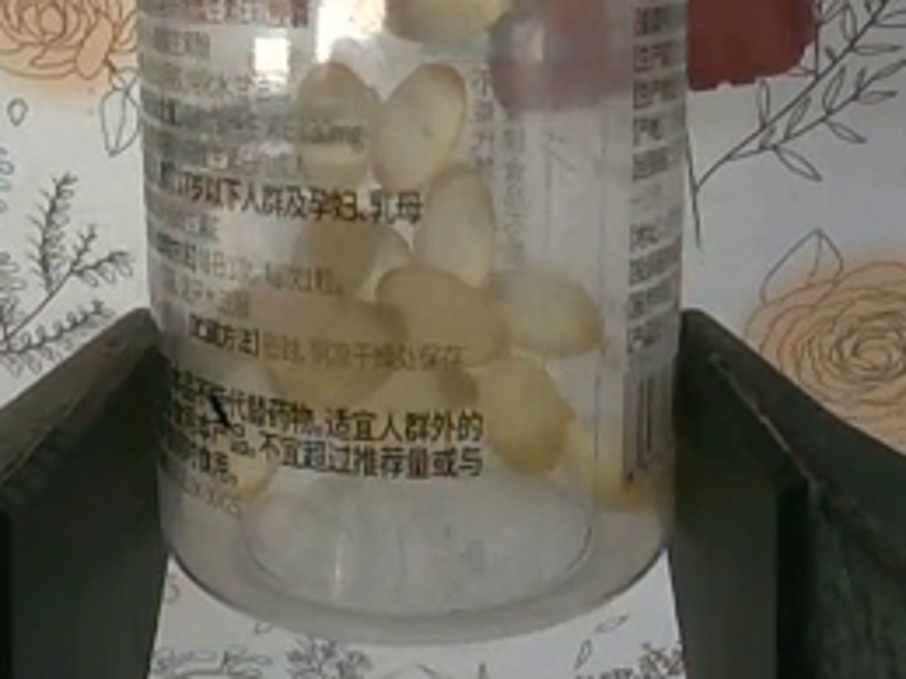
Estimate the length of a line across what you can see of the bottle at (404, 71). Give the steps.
Physical span ≈ 4.7 cm
Opposite edges: (141, 71), (683, 71)
Apparent span = 683 - 141 = 542 px
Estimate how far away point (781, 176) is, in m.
0.203
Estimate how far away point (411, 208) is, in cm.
10.9
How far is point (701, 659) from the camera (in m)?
0.121
